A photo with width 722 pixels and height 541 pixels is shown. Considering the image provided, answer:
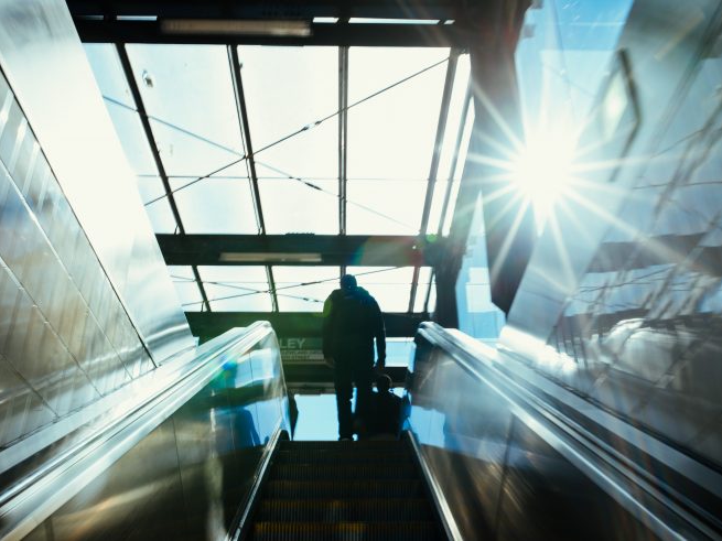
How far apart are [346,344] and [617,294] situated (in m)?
3.70

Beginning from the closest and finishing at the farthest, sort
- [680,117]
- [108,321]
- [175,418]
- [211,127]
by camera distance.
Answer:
[680,117], [175,418], [108,321], [211,127]

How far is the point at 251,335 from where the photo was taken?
4446mm

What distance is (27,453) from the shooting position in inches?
64.6

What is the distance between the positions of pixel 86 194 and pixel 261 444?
2.42m

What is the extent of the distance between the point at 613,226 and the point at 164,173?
27.9 ft

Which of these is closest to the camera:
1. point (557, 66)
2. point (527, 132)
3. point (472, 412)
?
point (472, 412)

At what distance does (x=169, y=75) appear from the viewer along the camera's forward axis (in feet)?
24.4

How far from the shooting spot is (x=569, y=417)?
171 centimetres

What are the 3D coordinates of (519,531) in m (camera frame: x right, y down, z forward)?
(0.60, 0.99, 1.82)

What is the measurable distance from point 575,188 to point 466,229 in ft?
22.4

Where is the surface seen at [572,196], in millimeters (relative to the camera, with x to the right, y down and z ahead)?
(1405, -490, 3186)

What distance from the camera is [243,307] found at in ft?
43.7

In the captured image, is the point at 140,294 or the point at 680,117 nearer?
the point at 680,117

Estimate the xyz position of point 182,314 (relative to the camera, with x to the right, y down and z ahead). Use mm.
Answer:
(-1796, 443, 4830)

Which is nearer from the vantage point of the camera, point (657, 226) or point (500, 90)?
point (657, 226)

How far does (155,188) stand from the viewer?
9.31 m

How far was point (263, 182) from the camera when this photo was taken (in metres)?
9.25

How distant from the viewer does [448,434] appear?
10.6 feet

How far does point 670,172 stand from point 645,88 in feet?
1.91

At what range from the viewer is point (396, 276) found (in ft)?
40.2

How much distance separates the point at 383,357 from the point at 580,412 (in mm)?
4075

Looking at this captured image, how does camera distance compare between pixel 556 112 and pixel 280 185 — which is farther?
pixel 280 185
